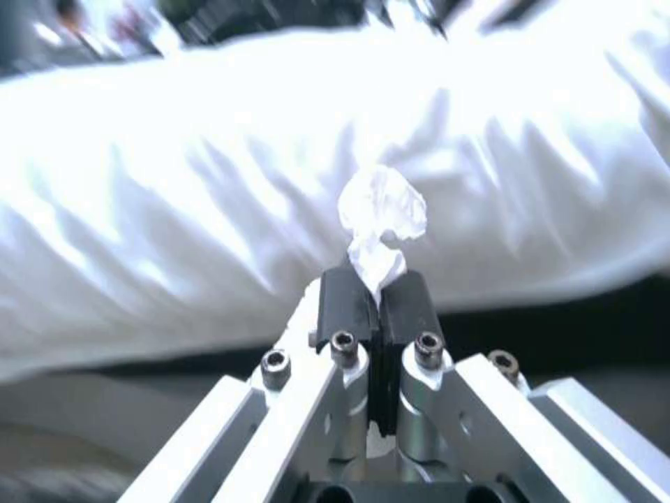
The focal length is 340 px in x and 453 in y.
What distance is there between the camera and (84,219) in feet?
0.90

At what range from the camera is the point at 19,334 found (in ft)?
1.10

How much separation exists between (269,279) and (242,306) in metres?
0.03

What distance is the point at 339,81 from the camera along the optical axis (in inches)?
9.73

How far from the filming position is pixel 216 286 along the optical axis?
278 mm

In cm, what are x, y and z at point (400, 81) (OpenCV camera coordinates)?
(4.5, -9.0, 24.1)

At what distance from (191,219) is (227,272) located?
4.1 centimetres

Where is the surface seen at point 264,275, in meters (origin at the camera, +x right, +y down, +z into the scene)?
(-0.057, 0.014, 0.268)

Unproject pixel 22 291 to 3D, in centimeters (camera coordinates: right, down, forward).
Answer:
(-28.8, 2.8, 31.0)

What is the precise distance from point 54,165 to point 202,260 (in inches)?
5.16

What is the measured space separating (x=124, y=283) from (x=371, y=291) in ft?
0.86

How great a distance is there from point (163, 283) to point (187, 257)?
0.106 feet

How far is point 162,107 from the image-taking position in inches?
10.19

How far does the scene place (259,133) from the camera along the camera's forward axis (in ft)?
0.82

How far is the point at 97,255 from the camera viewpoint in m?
0.28

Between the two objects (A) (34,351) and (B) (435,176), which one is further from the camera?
(A) (34,351)

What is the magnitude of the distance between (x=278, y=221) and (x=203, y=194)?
61 mm

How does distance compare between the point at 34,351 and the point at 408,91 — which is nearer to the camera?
the point at 408,91

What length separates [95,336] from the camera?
0.32m

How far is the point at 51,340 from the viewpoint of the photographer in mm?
333
